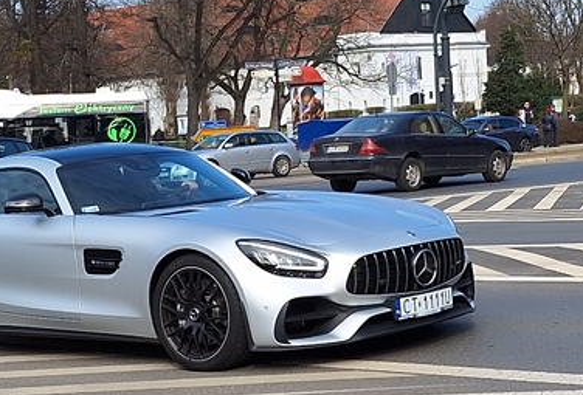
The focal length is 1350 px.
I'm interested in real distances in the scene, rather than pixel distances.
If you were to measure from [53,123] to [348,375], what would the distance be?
110ft

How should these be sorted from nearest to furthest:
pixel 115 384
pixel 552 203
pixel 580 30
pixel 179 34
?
1. pixel 115 384
2. pixel 552 203
3. pixel 179 34
4. pixel 580 30

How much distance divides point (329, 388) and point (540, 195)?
54.8 ft

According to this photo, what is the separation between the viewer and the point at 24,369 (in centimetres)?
837

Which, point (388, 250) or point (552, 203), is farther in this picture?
point (552, 203)

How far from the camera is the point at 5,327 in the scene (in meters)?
8.75

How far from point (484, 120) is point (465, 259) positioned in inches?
1737

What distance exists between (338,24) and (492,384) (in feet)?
176

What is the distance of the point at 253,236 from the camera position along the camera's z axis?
7572 mm

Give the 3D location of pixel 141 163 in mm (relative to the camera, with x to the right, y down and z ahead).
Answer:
(-993, -227, 8938)

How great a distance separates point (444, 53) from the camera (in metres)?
45.3

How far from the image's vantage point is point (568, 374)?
7.32 m

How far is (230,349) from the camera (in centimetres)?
758

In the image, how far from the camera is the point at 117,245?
8023 mm

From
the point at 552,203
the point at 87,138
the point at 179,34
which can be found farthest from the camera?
the point at 179,34

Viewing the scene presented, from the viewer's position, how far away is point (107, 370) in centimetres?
807

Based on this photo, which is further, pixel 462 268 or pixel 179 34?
pixel 179 34

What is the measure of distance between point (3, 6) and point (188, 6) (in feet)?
27.0

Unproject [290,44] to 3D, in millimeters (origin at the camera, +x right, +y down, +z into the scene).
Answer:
(-42, -7267, 64178)

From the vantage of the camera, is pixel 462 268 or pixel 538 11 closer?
pixel 462 268

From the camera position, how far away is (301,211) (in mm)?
8132

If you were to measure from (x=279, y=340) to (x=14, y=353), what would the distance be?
2.41 metres

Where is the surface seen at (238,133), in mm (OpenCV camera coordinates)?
(-1636, -1944, 41340)
